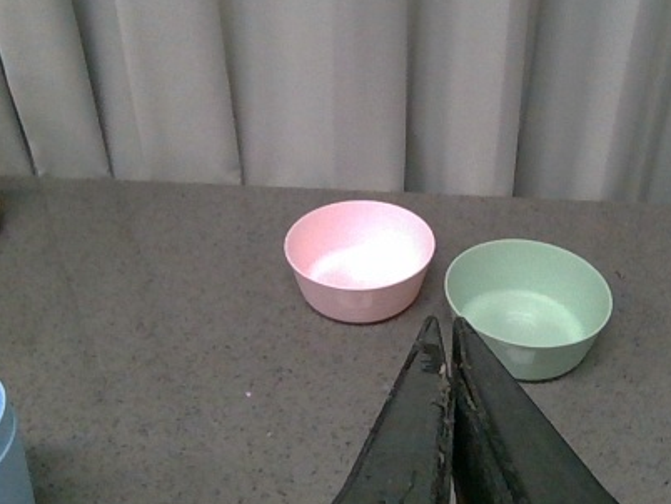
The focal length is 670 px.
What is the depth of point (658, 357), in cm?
48.5
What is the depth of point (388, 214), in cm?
58.8
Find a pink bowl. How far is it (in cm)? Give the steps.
Position in the image: (359, 252)
Edges: (287, 262), (429, 262)
Apparent size = 429 - 287 = 142 px
Actual size ~ 11.5 cm
Distance = focal length * actual size / apparent size = 670 * 11.5 / 142 = 54.3 cm
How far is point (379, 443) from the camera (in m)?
0.07
